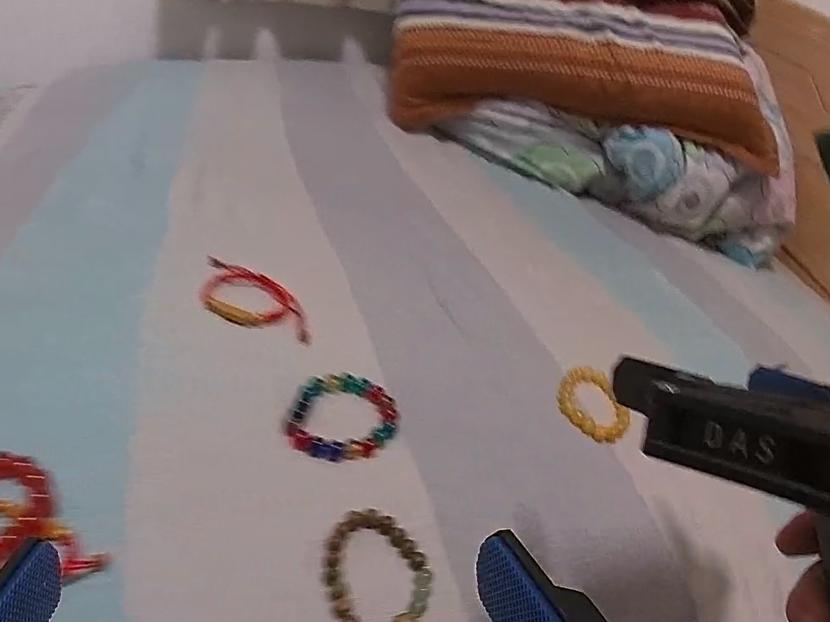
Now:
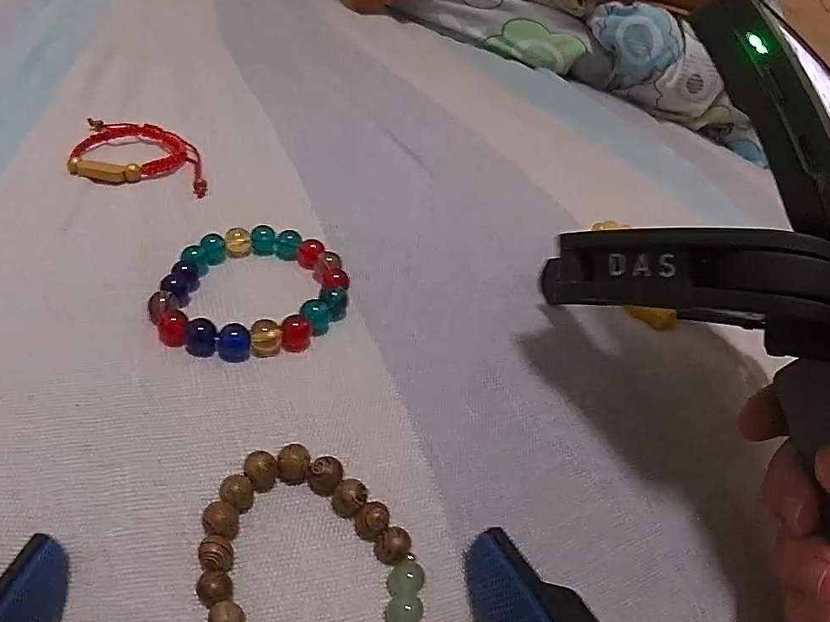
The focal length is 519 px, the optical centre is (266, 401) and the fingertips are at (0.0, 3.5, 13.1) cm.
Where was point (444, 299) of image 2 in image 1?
[457, 428]
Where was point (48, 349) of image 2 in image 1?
[222, 444]
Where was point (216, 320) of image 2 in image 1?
[323, 437]
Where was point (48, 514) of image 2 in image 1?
[236, 539]
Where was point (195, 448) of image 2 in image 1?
[316, 508]
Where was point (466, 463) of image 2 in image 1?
[467, 525]
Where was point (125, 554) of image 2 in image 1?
[281, 560]
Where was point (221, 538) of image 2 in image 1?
[332, 552]
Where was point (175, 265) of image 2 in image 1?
[295, 397]
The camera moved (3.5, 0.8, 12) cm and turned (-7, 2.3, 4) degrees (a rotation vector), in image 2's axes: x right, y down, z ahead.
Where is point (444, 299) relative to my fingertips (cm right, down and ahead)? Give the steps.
Match in image 1: (457, 428)
Lens distortion: too large to triangulate
Depth ≈ 17.5 cm
Right of the camera ≈ 6.3 cm
Down from the camera ≈ -3.6 cm
Offset = (right, down, depth) − fingertips = (6.3, -3.6, 17.5) − (0.0, 3.5, 13.1) = (6.3, -7.1, 4.4) cm
Is that point where the fingertips would close? no
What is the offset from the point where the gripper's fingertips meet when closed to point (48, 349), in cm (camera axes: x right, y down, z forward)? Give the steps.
Match in image 1: (222, 444)
Lens distortion: too large to triangulate
Depth ≈ 15.0 cm
Right of the camera ≈ -6.7 cm
Down from the camera ≈ -1.6 cm
Offset = (right, down, depth) − fingertips = (-6.7, -1.6, 15.0) − (0.0, 3.5, 13.1) = (-6.7, -5.1, 1.9) cm
Is that point where the fingertips would close? no
